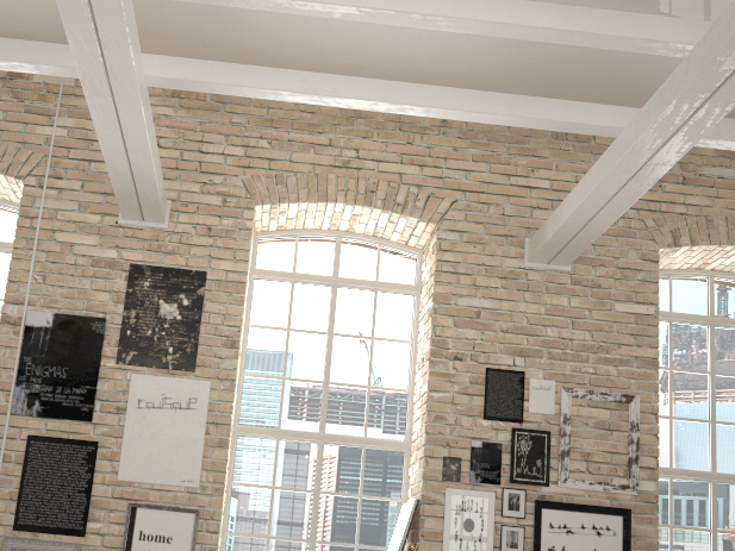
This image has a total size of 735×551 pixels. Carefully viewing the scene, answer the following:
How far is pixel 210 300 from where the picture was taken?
7956 millimetres

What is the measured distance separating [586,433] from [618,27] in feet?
10.4

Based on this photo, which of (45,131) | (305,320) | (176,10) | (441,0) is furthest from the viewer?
(305,320)

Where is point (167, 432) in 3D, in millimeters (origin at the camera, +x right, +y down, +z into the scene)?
(-1454, 1141, 7607)

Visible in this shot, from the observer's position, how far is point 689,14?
7220 millimetres

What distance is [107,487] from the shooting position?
24.5ft

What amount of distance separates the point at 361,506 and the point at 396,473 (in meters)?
0.38

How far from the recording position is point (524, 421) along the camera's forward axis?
7.99 metres

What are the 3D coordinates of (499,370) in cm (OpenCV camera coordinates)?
(99, 72, 805)

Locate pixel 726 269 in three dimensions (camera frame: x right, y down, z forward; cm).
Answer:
(301, -5, 917)

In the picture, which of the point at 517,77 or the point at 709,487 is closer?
the point at 517,77

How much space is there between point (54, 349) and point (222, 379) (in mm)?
1255

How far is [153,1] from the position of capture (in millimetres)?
7447

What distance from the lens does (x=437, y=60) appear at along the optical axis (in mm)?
8004

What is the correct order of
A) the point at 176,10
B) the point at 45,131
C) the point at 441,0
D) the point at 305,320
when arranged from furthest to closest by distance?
the point at 305,320 > the point at 45,131 > the point at 176,10 > the point at 441,0

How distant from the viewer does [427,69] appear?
815 cm

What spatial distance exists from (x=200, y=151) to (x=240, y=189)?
44cm

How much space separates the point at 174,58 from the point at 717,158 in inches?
176

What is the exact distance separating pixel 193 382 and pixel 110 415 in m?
0.65

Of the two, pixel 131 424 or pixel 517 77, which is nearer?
pixel 131 424

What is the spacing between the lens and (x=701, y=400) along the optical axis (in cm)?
893

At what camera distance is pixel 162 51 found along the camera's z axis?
8.13 m

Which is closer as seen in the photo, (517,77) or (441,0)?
(441,0)
